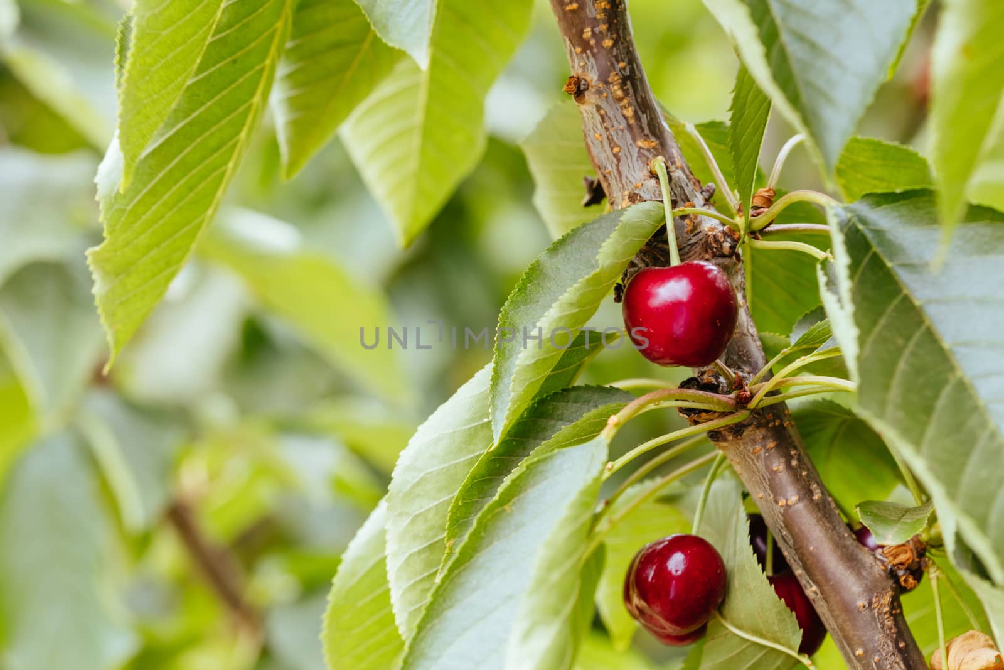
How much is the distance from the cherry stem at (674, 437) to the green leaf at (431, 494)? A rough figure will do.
2 in
